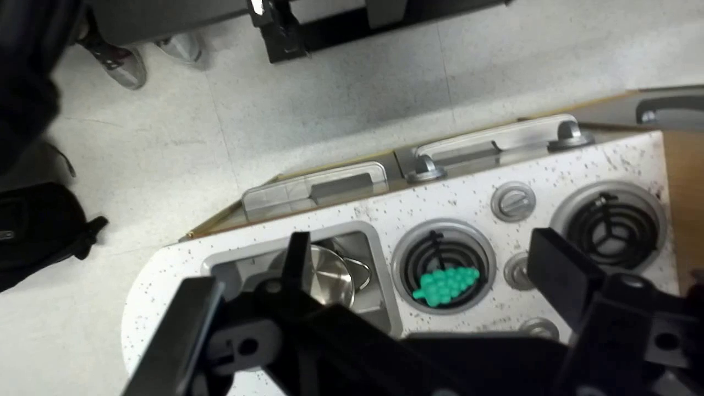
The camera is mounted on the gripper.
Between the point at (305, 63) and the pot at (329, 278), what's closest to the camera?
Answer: the pot at (329, 278)
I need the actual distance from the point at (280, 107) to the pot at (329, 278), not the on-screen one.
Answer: 638 millimetres
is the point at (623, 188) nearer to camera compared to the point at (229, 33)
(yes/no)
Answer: yes
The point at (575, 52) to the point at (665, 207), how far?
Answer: 625 millimetres
